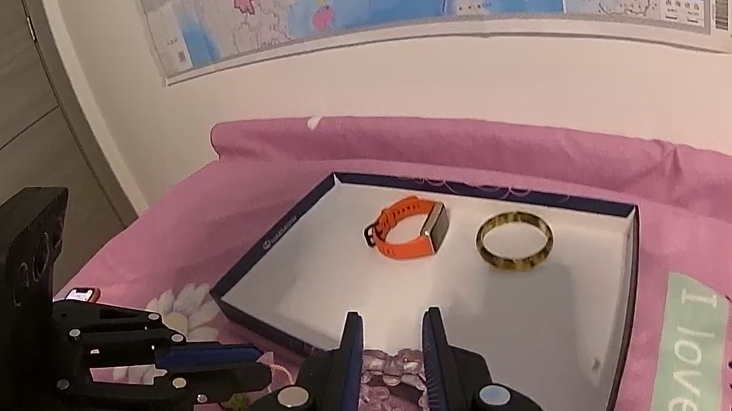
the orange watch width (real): 7.3 cm.
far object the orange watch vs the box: The orange watch.
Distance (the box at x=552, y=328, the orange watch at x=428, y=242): 11.5 cm.
